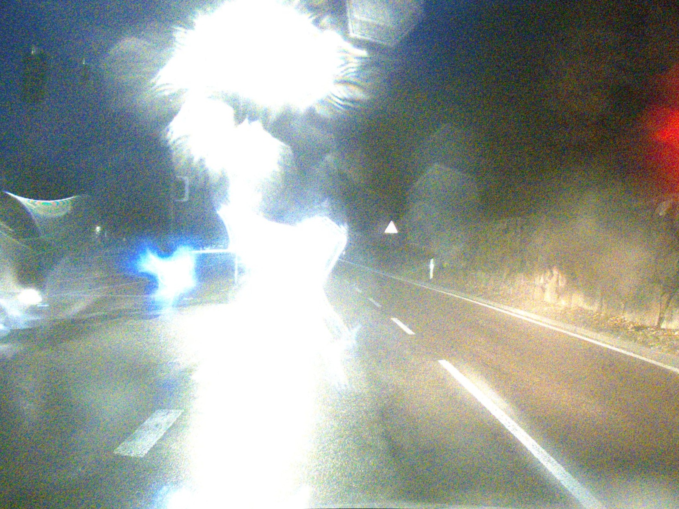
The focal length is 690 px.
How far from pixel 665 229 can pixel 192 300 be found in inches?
475

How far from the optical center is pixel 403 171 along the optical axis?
44977mm

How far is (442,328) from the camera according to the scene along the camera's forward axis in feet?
44.3

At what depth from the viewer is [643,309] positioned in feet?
41.4

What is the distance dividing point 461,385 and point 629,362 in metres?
3.17

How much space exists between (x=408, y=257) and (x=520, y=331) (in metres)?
32.1

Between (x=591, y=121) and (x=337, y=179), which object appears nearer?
(x=591, y=121)

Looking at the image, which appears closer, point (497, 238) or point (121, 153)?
point (121, 153)

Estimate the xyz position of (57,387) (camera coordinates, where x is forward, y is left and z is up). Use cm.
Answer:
(770, 312, -140)

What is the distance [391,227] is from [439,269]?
46.9 feet

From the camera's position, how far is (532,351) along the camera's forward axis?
33.7 feet

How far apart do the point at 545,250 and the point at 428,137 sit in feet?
121

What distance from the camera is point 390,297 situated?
4528cm

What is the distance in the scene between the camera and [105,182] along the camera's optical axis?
18465mm

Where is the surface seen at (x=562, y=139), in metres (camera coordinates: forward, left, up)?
(26.43, -8.70, 4.25)

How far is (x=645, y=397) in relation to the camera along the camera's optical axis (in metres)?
7.34

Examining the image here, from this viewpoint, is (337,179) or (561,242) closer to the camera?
(561,242)

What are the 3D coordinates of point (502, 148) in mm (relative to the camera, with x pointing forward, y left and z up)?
(32458, -7794, 4833)

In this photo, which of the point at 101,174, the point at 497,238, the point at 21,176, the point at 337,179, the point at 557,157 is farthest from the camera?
the point at 337,179

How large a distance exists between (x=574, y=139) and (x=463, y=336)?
15968 millimetres

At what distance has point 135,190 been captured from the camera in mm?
18570

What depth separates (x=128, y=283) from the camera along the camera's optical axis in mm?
18504

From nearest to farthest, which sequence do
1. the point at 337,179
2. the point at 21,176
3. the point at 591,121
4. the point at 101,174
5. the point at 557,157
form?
the point at 101,174, the point at 591,121, the point at 557,157, the point at 21,176, the point at 337,179
